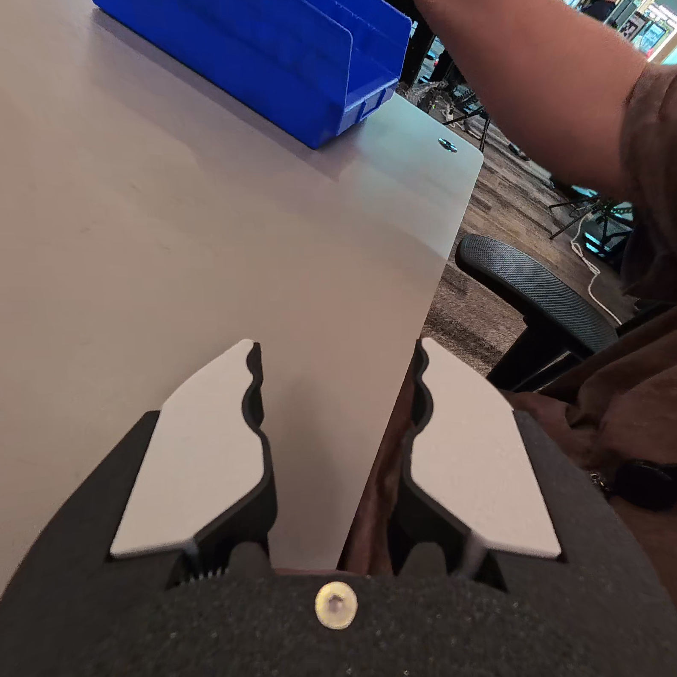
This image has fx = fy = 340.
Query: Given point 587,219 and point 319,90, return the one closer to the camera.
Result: Point 319,90.
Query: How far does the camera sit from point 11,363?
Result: Around 6.2 inches.
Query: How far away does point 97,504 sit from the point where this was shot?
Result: Around 2.5 inches.
